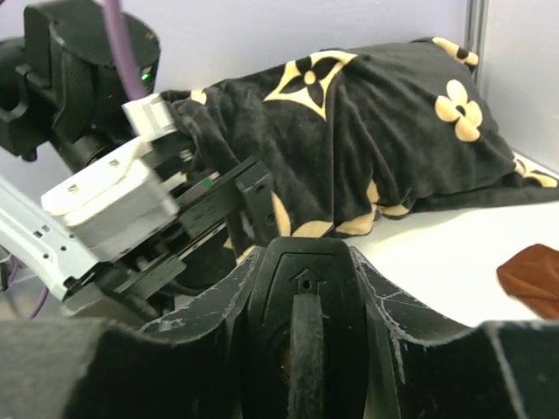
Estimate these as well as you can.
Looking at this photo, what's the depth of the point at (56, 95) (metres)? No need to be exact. About 0.24 metres.
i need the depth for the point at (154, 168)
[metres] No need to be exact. About 0.17 metres.
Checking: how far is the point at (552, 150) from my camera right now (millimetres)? About 666 millimetres.
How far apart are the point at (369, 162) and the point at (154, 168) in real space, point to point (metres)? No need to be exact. About 0.43 metres.
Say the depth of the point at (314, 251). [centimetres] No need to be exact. About 11 centimetres.
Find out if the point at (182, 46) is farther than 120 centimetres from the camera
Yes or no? No.
